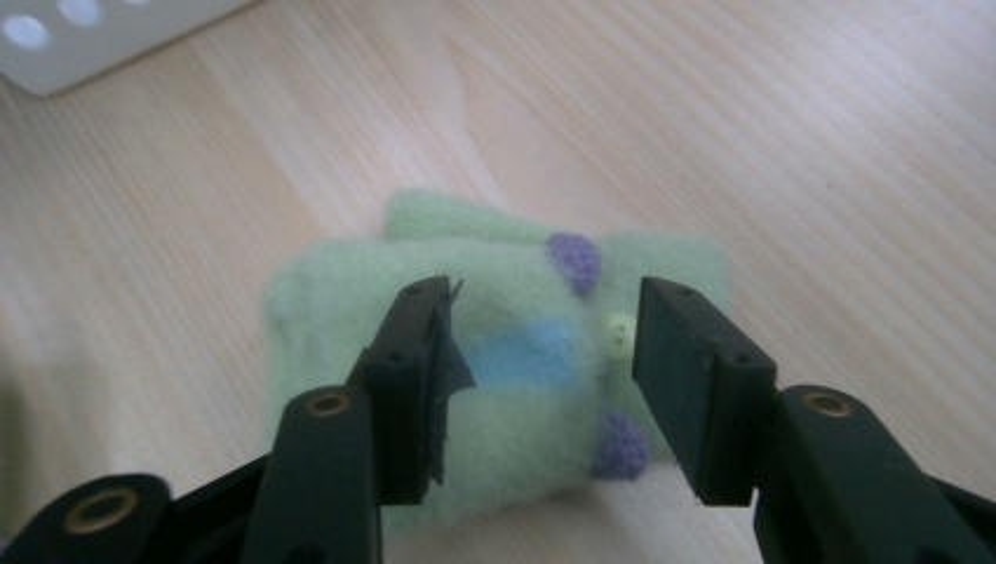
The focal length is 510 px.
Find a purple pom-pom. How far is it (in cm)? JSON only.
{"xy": [571, 252], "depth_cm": 11.0}
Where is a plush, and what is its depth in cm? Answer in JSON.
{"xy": [550, 428], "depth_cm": 9.1}
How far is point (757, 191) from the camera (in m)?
0.16
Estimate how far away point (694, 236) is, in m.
0.15
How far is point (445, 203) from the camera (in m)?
0.14
